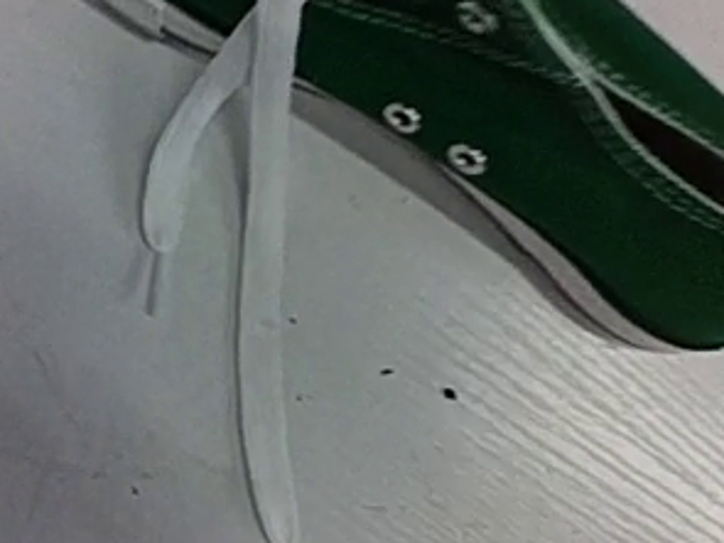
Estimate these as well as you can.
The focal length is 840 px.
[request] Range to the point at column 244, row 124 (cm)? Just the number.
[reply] 22.5
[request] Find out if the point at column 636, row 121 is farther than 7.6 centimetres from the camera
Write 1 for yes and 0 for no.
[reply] 1
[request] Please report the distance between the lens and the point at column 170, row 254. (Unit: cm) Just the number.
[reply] 22.1
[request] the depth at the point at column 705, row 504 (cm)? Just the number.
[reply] 22.3
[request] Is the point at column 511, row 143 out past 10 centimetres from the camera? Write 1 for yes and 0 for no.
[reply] 1
